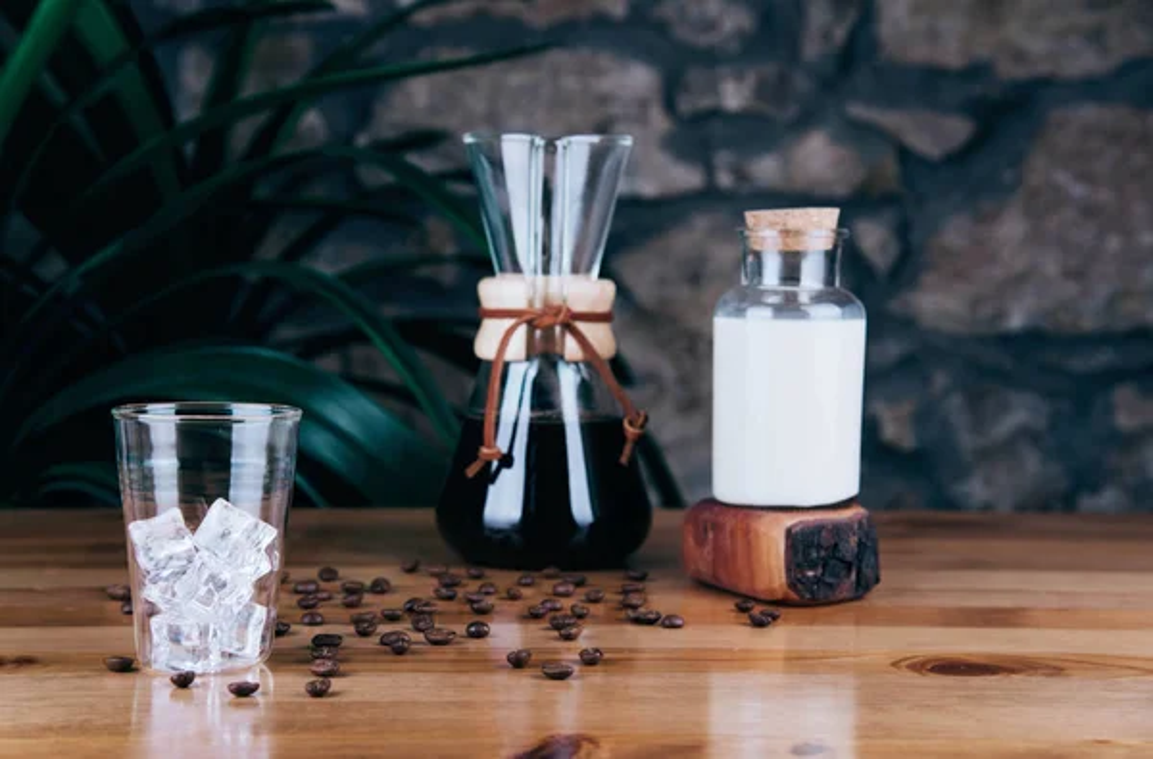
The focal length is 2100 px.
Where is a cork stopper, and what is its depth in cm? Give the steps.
Position in the image: (792, 227)
Edges: (748, 229), (834, 225)
Apparent size = √((834 - 748)² + (229 - 225)²) = 86 px
Actual size ≈ 4.2 cm
Depth = focal length × actual size / apparent size = 2100 × 4.2 / 86 = 102.6 cm
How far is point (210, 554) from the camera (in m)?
0.880
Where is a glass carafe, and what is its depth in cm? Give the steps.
Position in the image: (544, 369)
Edges: (544, 565), (548, 139)
Apparent size = √((548 - 544)² + (565 - 139)²) = 426 px
Actual size ≈ 22.1 cm
Depth = focal length × actual size / apparent size = 2100 × 22.1 / 426 = 108.9 cm
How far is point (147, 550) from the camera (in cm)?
88.6
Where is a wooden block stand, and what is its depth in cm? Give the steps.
Position in the image: (783, 552)
Edges: (683, 542), (879, 560)
Apparent size = √((879 - 683)² + (560 - 542)²) = 197 px
Actual size ≈ 9.6 cm
Depth = focal length × actual size / apparent size = 2100 × 9.6 / 197 = 102.3 cm
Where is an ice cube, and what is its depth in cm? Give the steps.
Position in the image: (237, 538)
Edges: (206, 515), (271, 563)
Apparent size = √((271 - 206)² + (563 - 515)²) = 81 px
Actual size ≈ 3.4 cm
Depth = focal length × actual size / apparent size = 2100 × 3.4 / 81 = 88.1 cm
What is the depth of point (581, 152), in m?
1.084
